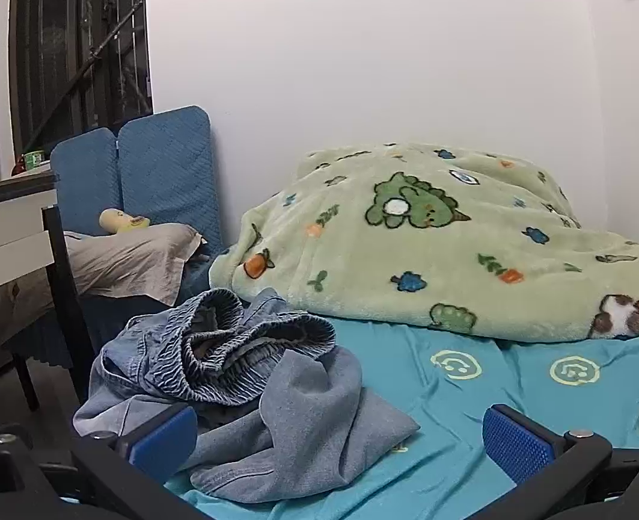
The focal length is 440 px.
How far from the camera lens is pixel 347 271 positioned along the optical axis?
0.767 m

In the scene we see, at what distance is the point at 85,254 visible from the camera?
3.470ft

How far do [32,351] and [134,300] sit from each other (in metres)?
0.441

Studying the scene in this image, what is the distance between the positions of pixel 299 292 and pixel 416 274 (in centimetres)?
20.5

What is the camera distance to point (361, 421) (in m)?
0.411

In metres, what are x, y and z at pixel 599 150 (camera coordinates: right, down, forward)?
(0.846, -0.353, 1.157)

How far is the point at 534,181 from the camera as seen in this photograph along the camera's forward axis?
109.5cm

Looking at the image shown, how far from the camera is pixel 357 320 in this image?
73.3 cm

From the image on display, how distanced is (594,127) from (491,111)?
13.23 inches

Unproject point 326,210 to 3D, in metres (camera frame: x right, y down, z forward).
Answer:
(0.014, -0.097, 0.877)

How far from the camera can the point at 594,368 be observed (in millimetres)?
492

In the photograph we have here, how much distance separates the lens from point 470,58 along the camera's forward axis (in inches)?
46.64

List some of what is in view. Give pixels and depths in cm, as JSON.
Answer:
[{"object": "jeans", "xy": [234, 387], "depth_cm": 43.4}]

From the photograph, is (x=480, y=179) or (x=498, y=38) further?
(x=498, y=38)

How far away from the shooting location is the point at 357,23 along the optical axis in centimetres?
122.6

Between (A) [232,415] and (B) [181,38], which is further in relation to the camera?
(B) [181,38]

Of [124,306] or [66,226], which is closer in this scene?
[124,306]

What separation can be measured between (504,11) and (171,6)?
1.080 meters
